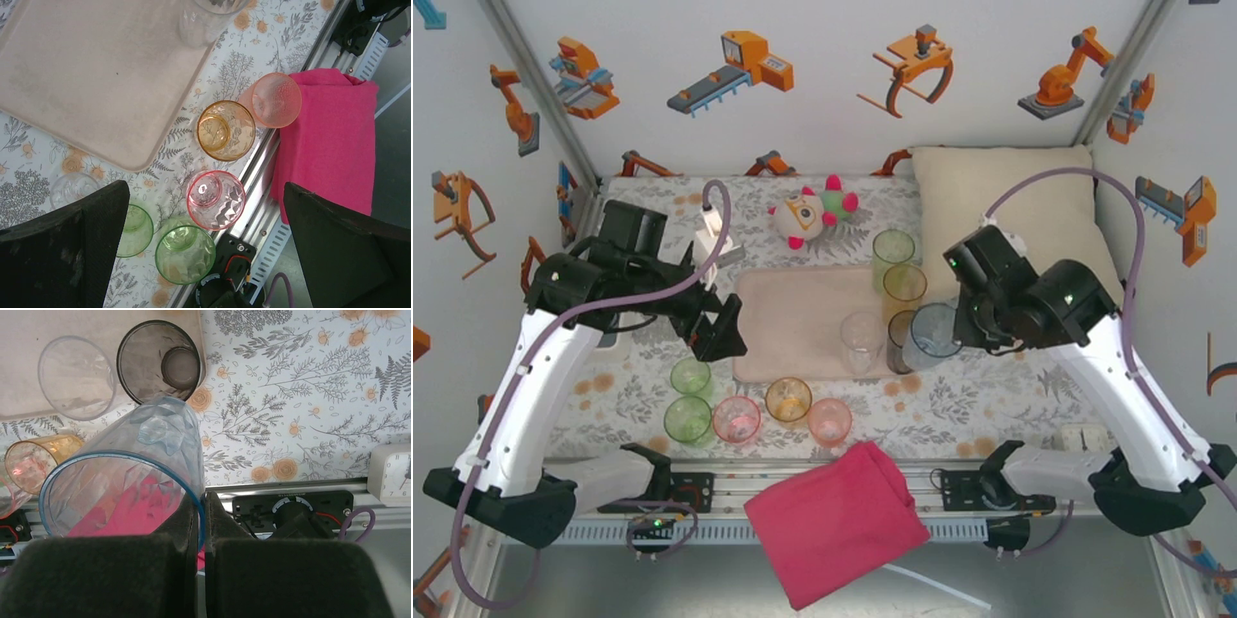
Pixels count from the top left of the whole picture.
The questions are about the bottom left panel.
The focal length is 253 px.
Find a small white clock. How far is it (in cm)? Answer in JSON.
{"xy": [394, 473], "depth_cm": 37.2}
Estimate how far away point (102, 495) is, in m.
0.164
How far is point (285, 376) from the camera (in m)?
0.368
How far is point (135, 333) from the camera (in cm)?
23.7
